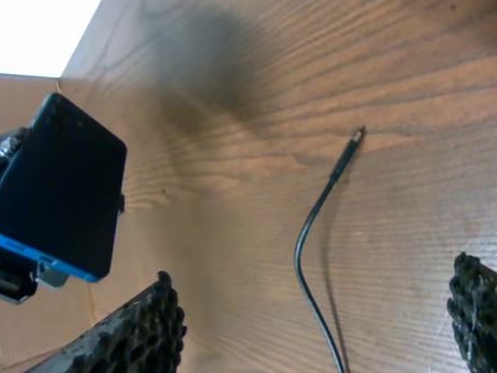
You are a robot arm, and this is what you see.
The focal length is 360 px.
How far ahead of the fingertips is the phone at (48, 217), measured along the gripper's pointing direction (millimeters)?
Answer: Looks like 106 mm.
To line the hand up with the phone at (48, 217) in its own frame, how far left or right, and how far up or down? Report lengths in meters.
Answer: Move the gripper 0.151 m to the left and 0.040 m down.
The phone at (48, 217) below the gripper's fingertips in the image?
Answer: No.
